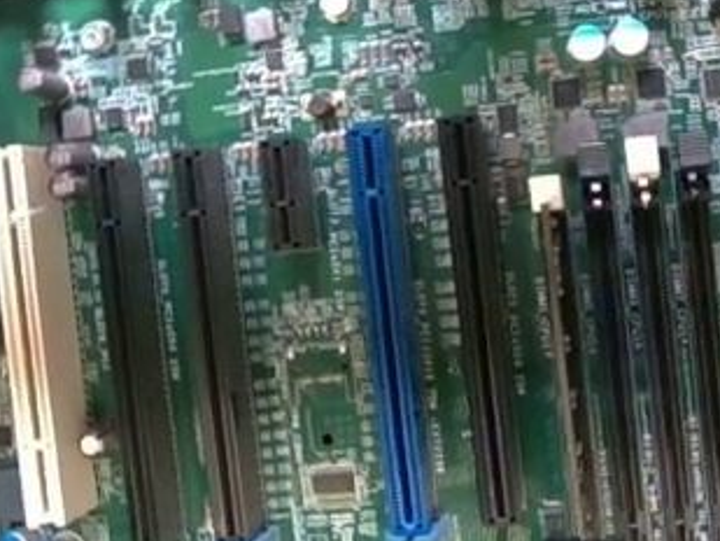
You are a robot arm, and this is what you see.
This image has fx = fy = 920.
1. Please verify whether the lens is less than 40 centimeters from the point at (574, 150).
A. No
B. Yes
B
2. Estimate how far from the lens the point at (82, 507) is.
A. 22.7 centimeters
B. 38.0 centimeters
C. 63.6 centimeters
A
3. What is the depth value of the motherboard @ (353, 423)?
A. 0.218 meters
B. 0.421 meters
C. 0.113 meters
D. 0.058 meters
A
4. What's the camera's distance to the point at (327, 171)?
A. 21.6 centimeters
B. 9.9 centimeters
A
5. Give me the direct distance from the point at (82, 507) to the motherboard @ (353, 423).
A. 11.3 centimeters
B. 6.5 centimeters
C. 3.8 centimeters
B
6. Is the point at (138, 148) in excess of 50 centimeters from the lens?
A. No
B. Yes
A
